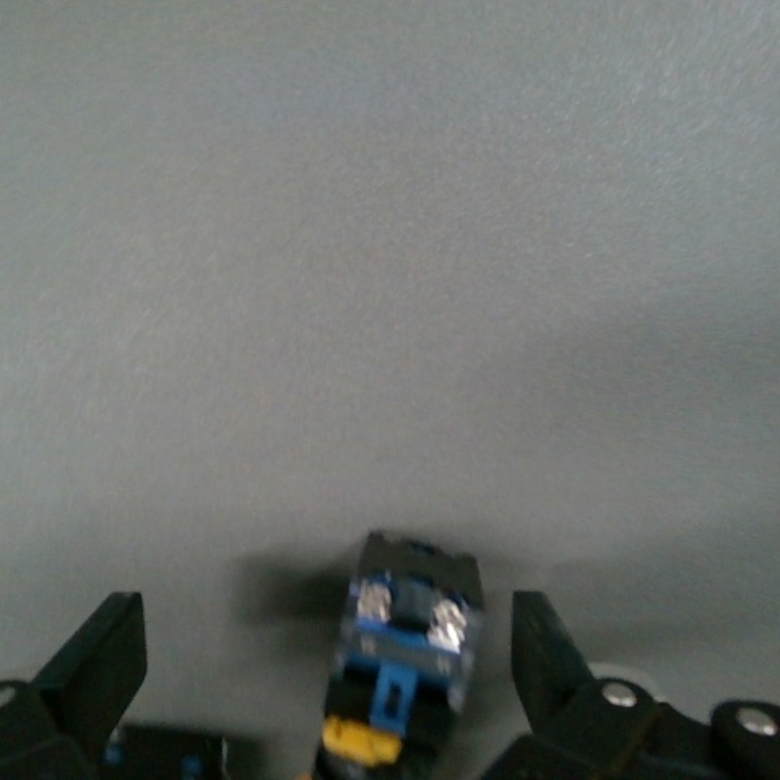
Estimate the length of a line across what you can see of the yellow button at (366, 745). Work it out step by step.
Actual size ≈ 1.7 cm
Edges: (323, 731), (397, 756)
Size in the image = √((397 − 323)² + (756 − 731)²) = 78 px
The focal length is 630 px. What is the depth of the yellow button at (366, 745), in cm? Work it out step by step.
Distance from the camera = focal length × actual size / size in the image = 630 × 1.7 / 78 = 13.7 cm
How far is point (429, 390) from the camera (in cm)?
16.5
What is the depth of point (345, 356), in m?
0.167
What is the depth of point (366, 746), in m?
0.136
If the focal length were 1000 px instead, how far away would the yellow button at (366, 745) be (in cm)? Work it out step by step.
Distance from the camera = focal length × actual size / size in the image = 1000 × 1.7 / 78 = 21.8 cm
